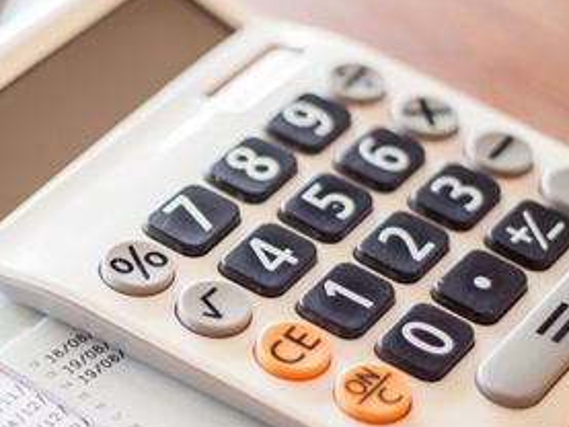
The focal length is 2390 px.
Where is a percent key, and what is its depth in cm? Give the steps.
Position in the image: (136, 267)
Endpoints: (99, 263), (173, 272)
Size in the image = √((173 - 99)² + (272 - 263)²) = 75 px
Actual size ≈ 1.6 cm
Distance from the camera = focal length × actual size / size in the image = 2390 × 1.6 / 75 = 51.0 cm
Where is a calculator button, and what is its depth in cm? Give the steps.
Position in the image: (348, 300)
Endpoints: (298, 311), (393, 292)
Size in the image = √((393 - 298)² + (311 - 292)²) = 97 px
Actual size ≈ 2.1 cm
Distance from the camera = focal length × actual size / size in the image = 2390 × 2.1 / 97 = 51.7 cm
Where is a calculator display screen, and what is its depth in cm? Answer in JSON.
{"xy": [60, 107], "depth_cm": 55.2}
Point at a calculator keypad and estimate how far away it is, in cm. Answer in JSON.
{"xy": [374, 247], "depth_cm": 52.2}
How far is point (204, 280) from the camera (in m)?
0.516
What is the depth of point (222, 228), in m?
0.525
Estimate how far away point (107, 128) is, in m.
0.553
